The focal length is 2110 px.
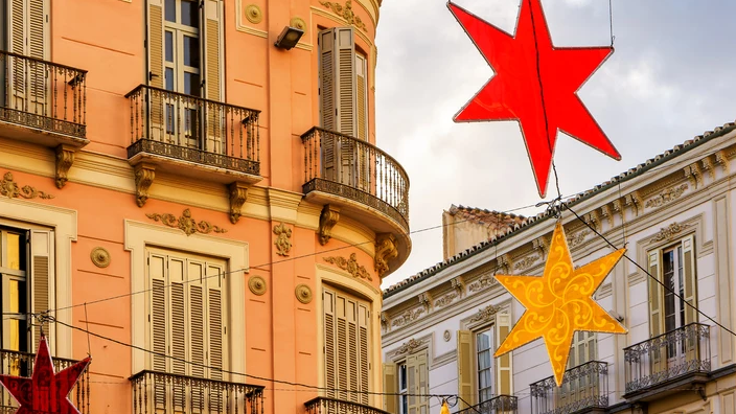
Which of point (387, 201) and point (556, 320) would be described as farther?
point (387, 201)

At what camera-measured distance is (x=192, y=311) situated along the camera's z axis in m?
27.0

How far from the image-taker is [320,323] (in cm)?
2820

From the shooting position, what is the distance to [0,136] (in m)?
25.6

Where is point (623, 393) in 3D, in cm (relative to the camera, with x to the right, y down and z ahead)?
(502, 367, 4159)

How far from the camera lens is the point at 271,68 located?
93.7 feet

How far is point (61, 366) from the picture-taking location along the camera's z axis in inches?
990

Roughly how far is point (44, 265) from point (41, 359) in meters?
1.91

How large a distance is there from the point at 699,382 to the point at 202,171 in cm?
1549

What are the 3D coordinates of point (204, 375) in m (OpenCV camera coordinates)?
(-2.07, 2.14, 26.72)

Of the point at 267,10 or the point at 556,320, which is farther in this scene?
the point at 267,10

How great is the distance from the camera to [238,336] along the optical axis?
2721 cm

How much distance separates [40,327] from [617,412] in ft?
61.6

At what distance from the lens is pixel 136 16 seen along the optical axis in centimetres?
2759

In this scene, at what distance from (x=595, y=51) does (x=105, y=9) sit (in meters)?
8.01

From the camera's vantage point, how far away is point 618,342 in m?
42.3

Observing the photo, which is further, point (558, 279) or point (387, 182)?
point (387, 182)

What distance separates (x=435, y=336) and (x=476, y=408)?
2.95m

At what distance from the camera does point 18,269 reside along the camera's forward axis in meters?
25.7

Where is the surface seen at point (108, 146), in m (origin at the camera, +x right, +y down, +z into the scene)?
(-3.28, -0.76, 26.66)

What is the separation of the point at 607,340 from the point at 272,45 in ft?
52.7
